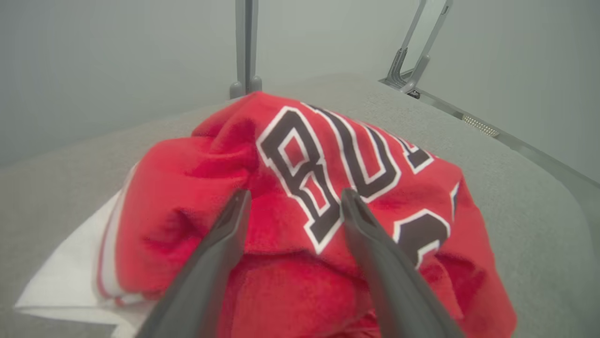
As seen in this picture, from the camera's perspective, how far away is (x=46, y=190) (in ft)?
0.563

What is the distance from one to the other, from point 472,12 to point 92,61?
1083 millimetres

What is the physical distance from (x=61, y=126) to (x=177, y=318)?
59.9 cm

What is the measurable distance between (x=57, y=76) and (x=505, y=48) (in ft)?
3.810

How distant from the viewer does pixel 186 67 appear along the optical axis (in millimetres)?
551

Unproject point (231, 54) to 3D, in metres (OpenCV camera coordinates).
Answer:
(-0.187, -0.340, 0.619)

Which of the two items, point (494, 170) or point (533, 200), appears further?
point (494, 170)

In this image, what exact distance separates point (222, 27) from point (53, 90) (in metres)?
0.364

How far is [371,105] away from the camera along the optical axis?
43.5 centimetres

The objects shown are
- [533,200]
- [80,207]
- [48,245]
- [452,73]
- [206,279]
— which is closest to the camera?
[206,279]

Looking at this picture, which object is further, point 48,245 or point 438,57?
point 438,57

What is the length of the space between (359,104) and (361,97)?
38 mm

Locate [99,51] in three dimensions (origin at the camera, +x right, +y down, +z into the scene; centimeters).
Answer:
(-37.6, -24.0, 41.2)

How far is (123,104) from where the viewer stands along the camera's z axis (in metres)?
0.496

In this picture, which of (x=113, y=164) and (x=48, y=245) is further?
(x=113, y=164)

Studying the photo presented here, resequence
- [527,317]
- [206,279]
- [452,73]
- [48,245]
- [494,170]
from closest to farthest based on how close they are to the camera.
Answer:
1. [206,279]
2. [48,245]
3. [527,317]
4. [494,170]
5. [452,73]

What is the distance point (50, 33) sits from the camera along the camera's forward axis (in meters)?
0.347

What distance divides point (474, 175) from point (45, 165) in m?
0.500

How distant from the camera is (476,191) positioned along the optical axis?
12.11 inches

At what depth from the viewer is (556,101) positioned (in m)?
0.646

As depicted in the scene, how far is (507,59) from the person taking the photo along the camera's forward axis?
71.0 cm

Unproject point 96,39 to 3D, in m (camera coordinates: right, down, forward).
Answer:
(-0.370, -0.255, 0.398)

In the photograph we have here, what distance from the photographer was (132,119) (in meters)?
0.528
